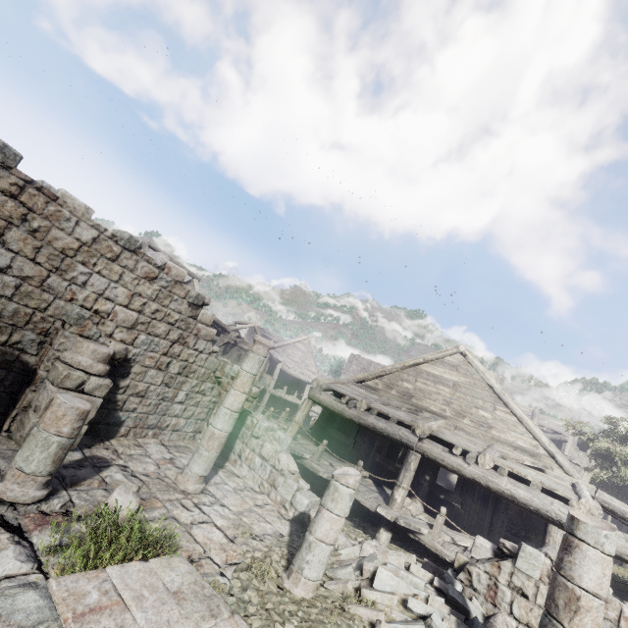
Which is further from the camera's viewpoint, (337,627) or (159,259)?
(159,259)

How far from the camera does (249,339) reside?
5316 cm

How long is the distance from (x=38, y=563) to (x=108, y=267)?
5.59m

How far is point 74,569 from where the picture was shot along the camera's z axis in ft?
13.0

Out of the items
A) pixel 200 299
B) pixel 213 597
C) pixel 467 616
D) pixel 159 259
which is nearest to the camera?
pixel 213 597

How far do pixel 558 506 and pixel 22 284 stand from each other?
13.2m

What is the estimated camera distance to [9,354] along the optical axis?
6.21 metres

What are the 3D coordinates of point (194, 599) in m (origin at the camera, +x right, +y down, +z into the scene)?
(-1.50, 3.59, 3.95)

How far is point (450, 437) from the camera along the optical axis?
10.3 metres

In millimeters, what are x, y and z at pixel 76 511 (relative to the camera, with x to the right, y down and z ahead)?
(-3807, 3163, 5023)

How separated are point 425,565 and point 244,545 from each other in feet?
13.4

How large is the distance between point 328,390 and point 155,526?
8.06 meters

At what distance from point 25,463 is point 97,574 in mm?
2211

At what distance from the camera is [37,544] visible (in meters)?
4.07

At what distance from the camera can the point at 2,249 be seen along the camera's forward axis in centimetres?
583

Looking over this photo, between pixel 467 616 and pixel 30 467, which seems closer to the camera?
pixel 30 467

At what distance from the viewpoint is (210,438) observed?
7.59 meters

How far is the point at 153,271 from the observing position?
810cm

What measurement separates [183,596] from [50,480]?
288 cm

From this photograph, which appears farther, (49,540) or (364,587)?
(364,587)

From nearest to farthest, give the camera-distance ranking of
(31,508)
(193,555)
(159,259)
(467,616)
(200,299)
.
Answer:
(31,508)
(193,555)
(467,616)
(159,259)
(200,299)

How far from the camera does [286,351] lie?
101ft

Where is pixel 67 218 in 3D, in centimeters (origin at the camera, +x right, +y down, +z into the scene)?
(-512, -198, 651)
